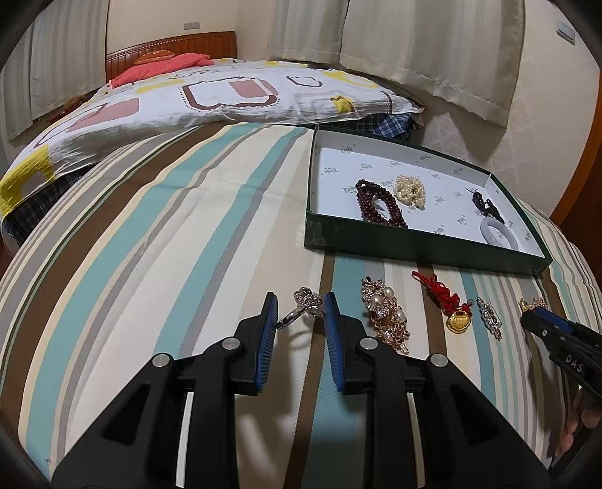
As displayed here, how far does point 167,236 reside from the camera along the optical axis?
17.2 centimetres

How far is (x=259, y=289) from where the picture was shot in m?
0.15

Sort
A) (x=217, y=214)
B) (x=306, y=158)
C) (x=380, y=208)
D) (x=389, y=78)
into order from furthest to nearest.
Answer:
(x=389, y=78)
(x=306, y=158)
(x=380, y=208)
(x=217, y=214)

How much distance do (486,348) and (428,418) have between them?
0.14 metres

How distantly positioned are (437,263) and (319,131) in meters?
0.23

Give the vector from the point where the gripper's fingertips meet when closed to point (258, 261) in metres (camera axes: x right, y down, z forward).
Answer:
(-0.031, -0.021, 0.036)

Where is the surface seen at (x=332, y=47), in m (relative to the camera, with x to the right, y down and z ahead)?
(0.162, -1.039, 0.902)

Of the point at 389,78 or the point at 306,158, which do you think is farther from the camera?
the point at 389,78

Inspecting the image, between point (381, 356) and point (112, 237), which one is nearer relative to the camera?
point (381, 356)

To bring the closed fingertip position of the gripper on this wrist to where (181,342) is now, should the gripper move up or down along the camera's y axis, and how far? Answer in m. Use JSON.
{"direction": "down", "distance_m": 0.025}

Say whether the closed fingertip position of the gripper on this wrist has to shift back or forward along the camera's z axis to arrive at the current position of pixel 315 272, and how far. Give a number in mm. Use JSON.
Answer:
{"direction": "forward", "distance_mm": 34}

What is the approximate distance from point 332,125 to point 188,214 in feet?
1.93

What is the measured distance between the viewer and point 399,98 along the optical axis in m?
0.73

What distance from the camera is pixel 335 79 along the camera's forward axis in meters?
0.72

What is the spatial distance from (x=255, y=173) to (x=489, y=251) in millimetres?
257

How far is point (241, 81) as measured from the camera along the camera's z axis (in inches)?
21.37

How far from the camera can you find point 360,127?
27.96 inches

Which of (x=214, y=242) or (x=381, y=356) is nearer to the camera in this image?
(x=381, y=356)

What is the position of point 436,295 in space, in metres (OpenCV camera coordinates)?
(0.101, 0.039, 0.150)

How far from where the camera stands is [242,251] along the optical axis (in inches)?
6.76

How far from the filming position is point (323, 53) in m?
0.93

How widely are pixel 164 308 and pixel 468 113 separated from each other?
105.0 centimetres

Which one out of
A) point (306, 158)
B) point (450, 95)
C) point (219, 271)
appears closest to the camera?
point (219, 271)

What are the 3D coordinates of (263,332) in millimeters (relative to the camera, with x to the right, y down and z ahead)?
(-15, 35, 85)

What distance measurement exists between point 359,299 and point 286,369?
2.69 inches

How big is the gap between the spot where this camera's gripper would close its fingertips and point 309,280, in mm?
32

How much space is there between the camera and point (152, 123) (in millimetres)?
354
